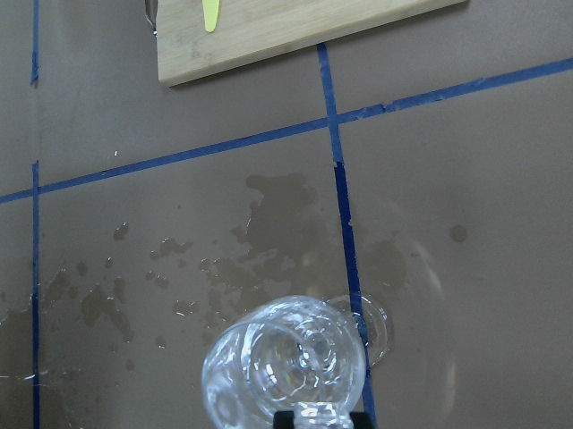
camera-to-point (305, 286) distance (metres) = 0.39
point (320, 100) z distance from camera (metres) = 0.41
range point (305, 286) to point (320, 100) (metres) = 0.18
